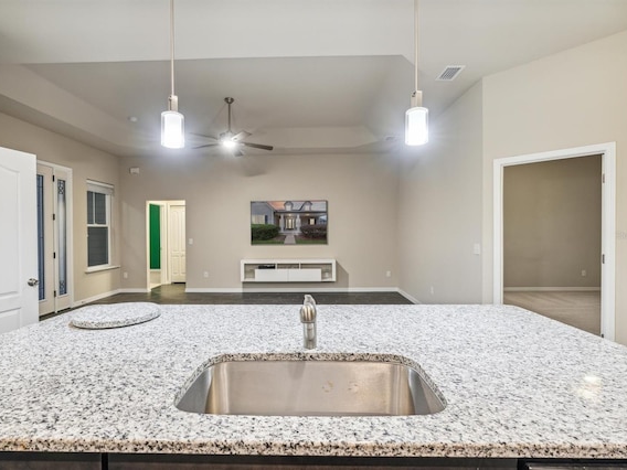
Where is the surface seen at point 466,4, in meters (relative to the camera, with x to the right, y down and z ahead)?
(1.07, -1.61, 2.15)

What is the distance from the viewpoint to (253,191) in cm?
612

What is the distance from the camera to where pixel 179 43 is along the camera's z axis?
242 cm

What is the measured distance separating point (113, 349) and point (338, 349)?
0.81 m

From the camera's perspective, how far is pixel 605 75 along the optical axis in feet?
8.69

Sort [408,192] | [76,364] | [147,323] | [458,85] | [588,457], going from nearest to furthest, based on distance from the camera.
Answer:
[588,457]
[76,364]
[147,323]
[458,85]
[408,192]

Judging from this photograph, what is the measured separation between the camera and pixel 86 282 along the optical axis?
5092mm

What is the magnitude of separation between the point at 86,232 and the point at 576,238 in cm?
935

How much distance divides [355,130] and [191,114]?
9.31 feet

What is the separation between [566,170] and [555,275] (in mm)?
2129

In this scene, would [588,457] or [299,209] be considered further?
[299,209]

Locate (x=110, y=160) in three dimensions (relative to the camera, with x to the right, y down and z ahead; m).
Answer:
(-4.00, -1.47, 5.78)

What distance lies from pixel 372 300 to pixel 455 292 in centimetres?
186

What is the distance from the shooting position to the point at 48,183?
4295mm

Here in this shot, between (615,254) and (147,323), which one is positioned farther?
(615,254)

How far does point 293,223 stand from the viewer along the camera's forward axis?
616 centimetres

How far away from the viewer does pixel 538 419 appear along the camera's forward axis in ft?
2.28

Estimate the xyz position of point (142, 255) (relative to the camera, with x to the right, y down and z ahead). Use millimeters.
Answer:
(-3565, 422, 6139)

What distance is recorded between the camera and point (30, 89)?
3524 mm

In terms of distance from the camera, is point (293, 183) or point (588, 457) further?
point (293, 183)

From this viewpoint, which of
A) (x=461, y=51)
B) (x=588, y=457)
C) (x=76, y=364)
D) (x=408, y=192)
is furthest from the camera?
(x=408, y=192)

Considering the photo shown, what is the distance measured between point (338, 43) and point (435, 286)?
11.2 feet

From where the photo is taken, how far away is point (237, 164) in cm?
610
